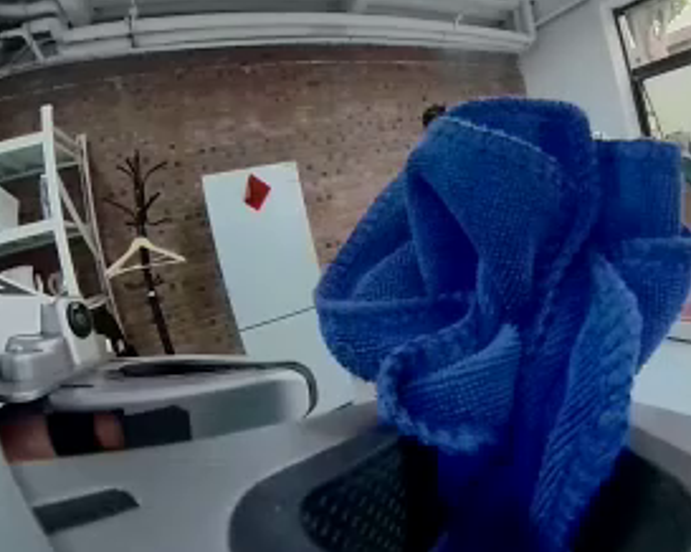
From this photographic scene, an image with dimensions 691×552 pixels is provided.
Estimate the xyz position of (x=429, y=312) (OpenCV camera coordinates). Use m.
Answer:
(0.018, 0.009, 0.086)

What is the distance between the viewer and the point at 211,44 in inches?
99.12

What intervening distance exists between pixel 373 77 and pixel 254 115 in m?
1.00

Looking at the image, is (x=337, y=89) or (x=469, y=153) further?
(x=337, y=89)

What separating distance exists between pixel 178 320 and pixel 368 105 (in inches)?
83.87

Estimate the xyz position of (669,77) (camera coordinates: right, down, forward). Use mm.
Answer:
(2514, -1635, 2061)

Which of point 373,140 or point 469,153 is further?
point 373,140

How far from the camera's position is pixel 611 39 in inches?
90.47

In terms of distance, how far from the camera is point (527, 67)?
325.1 centimetres

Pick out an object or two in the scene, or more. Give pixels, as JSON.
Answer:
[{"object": "cloth", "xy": [515, 335]}]

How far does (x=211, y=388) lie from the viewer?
16.6 cm

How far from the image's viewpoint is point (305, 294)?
2399 millimetres

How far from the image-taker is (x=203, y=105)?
2767 mm

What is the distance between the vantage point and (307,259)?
2384mm

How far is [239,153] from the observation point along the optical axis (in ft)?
9.38

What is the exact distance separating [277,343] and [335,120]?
5.617 ft

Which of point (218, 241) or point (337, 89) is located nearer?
point (218, 241)

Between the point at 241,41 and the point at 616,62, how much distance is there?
300.3 centimetres
